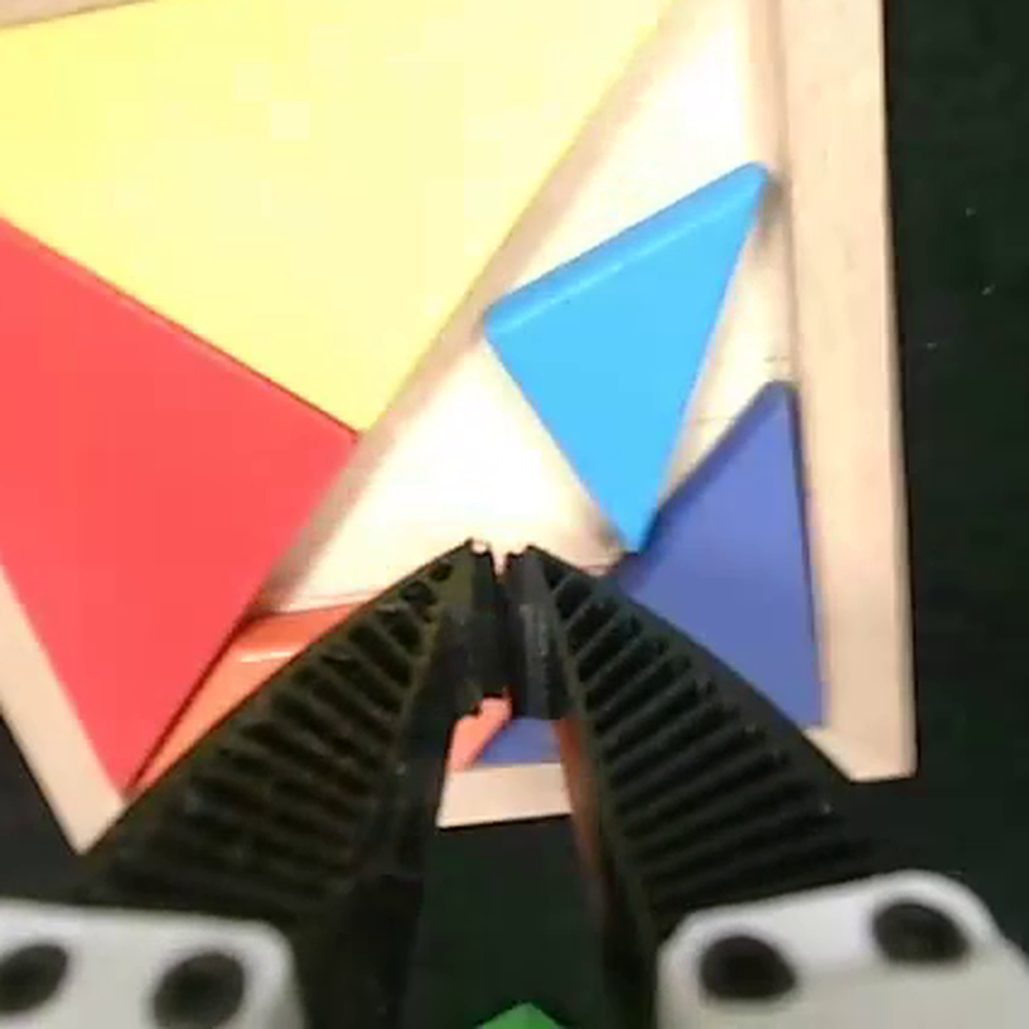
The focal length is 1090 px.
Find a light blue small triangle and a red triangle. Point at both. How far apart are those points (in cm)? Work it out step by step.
Light blue small triangle: at (614, 341), depth ≈ 12.5 cm
Red triangle: at (49, 452), depth ≈ 13.2 cm
Offset across the image ≈ 6.9 cm
Depth offset = 13.2 - 12.5 = 0.7 cm
Distance = √(offset across the image² + depth offset²) = √(6.9² + 0.7²) = 6.9 cm
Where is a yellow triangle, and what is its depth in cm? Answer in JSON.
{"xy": [288, 163], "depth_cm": 11.7}
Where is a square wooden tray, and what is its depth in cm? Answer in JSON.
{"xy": [844, 351], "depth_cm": 12.7}
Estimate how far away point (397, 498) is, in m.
0.14
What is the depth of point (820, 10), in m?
0.11
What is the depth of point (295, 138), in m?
0.12
